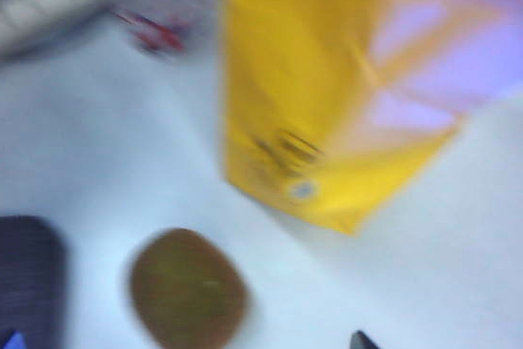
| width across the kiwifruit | 6.7 cm |
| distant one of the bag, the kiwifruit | the kiwifruit |
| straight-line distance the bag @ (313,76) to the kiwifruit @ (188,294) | 13.2 cm |
